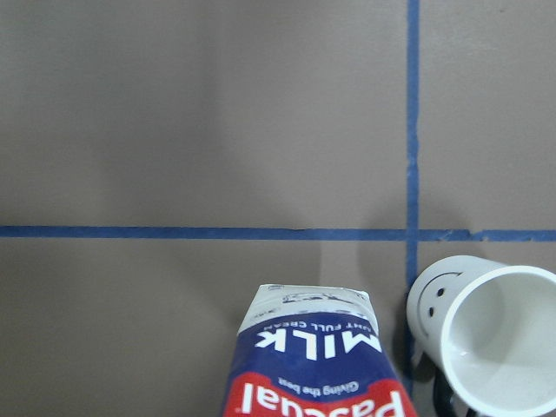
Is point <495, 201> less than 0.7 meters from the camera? Yes.
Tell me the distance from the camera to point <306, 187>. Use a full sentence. Measured from the camera, point <306, 187> is 0.336 meters away.
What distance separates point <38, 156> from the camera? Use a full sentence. By my estimate, point <38, 156> is 0.337 meters from the camera.
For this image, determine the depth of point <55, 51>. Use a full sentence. The estimated depth of point <55, 51> from the camera is 0.336 meters.
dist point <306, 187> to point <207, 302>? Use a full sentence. Point <306, 187> and point <207, 302> are 0.127 meters apart.
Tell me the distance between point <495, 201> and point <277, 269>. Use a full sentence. The vector from point <495, 201> to point <277, 269> has a length of 0.190 meters.
